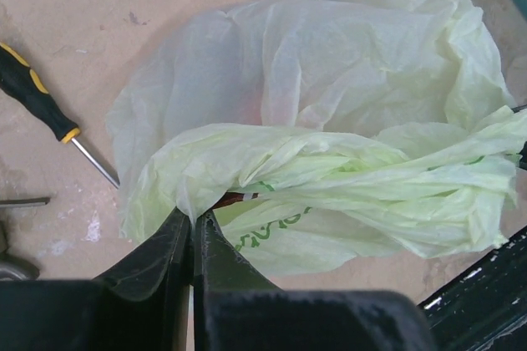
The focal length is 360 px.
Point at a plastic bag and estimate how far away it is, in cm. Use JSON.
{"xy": [350, 62], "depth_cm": 19.6}
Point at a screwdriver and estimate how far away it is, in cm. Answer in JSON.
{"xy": [10, 71], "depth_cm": 28.5}
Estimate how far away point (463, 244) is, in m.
0.139
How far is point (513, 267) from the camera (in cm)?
33.0
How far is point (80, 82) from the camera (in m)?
0.313
